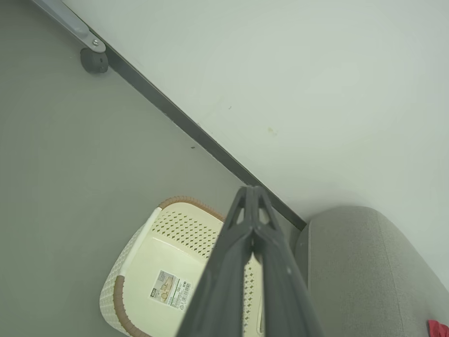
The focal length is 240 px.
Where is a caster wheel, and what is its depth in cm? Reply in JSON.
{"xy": [93, 59], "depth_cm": 54.1}
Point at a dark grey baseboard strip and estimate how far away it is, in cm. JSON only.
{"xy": [119, 65], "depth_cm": 60.8}
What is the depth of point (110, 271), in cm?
43.5
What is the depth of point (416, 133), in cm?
58.6
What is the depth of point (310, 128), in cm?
63.6
